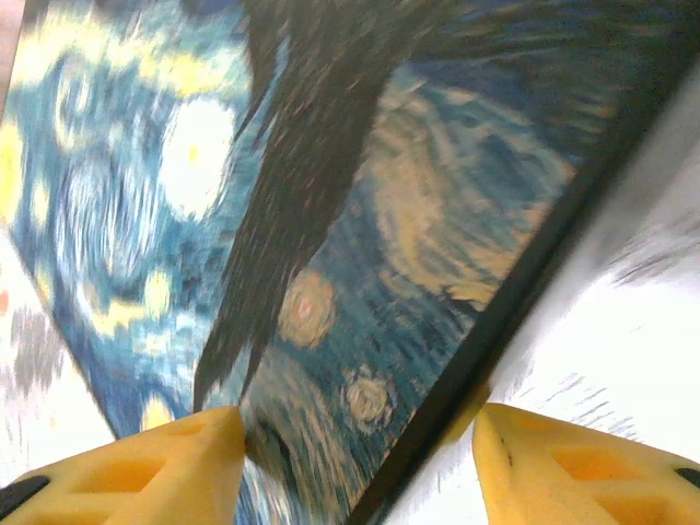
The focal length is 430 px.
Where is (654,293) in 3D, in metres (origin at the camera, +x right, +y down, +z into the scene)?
(0.087, 0.009, 0.122)

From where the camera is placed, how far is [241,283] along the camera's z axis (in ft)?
0.327

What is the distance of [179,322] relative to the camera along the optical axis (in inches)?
4.53

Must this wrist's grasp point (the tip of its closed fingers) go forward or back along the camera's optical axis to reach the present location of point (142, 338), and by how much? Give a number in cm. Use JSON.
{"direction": "forward", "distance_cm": 3.3}

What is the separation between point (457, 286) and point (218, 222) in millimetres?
64

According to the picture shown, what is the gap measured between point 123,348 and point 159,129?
6.8cm

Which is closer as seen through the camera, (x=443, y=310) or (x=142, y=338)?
(x=443, y=310)

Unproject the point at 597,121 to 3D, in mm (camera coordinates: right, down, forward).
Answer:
(35, -20, 60)

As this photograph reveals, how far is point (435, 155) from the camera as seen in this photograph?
0.237ft

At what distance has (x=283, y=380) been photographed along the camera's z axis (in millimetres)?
90

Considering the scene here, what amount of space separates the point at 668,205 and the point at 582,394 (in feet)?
0.201

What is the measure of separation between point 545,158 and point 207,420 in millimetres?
76

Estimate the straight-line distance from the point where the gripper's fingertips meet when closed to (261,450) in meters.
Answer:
0.022

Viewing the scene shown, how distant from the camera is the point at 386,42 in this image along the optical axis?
0.078 metres

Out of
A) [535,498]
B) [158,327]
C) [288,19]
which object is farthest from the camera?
[158,327]

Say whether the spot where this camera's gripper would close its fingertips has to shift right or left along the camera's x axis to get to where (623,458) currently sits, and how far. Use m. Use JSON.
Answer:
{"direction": "right", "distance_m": 0.042}

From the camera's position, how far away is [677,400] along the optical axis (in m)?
0.118

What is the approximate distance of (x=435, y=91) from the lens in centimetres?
7.3

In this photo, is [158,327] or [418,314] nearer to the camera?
[418,314]

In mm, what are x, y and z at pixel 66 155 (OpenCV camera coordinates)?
(-108, -40, 158)

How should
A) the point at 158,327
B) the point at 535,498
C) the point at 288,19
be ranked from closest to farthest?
1. the point at 535,498
2. the point at 288,19
3. the point at 158,327

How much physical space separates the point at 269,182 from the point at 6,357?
49.6 cm

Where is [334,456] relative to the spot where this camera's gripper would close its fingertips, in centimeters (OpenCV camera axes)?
(-0.5, 0.2, -1.1)

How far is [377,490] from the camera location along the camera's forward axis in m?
0.080

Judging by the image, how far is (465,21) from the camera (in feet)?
0.230

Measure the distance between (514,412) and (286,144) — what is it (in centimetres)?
7.3
